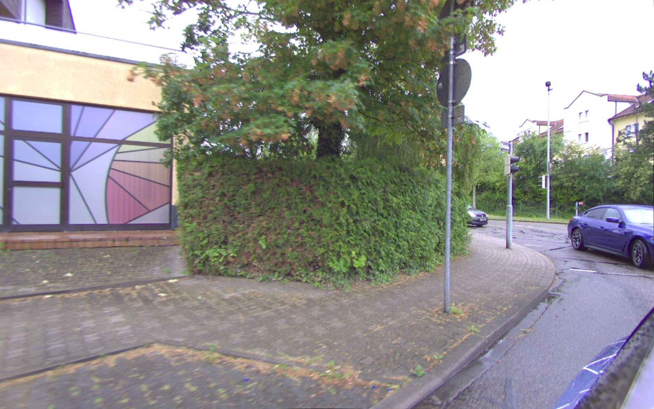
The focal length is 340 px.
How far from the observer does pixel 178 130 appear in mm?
5428

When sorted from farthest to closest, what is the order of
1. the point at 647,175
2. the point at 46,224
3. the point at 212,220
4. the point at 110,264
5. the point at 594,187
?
1. the point at 594,187
2. the point at 647,175
3. the point at 46,224
4. the point at 110,264
5. the point at 212,220

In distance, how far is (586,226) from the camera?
34.1 feet

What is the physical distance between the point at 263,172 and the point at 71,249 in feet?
14.5

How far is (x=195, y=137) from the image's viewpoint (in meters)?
5.33

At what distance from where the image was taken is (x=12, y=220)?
24.2ft

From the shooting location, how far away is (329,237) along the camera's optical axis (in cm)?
496

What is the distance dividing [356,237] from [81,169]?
22.5 ft

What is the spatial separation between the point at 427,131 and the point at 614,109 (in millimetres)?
56676

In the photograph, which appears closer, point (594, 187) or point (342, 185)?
point (342, 185)

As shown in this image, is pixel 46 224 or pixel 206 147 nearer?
pixel 206 147

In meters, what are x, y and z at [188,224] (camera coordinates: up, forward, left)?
(-0.36, 5.42, 2.16)

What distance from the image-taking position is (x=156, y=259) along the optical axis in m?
6.29

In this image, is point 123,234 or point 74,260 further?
point 123,234

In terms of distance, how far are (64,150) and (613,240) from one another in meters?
14.1

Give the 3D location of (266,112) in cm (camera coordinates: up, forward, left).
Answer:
(97, 387, 64)

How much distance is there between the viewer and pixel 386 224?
556 centimetres

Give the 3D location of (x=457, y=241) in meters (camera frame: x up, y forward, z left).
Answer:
(-0.99, 8.59, -3.44)

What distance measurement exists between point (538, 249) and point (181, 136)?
32.9ft

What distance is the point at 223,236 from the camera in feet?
17.4

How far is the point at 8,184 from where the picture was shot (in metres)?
7.35

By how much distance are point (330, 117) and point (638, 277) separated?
7242mm

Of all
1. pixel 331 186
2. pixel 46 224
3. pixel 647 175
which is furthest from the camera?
pixel 647 175
